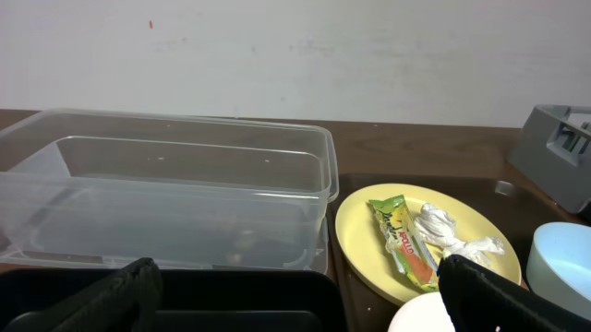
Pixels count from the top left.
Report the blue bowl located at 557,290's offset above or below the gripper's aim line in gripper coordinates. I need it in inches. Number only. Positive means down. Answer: 5.3
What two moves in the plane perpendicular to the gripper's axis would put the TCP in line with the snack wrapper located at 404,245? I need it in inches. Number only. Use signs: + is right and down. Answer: (4.3, 5.3)
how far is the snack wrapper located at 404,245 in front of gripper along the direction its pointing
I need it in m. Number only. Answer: 0.167
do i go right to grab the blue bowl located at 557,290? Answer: Yes.
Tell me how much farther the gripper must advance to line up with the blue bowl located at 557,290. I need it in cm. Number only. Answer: 11.0
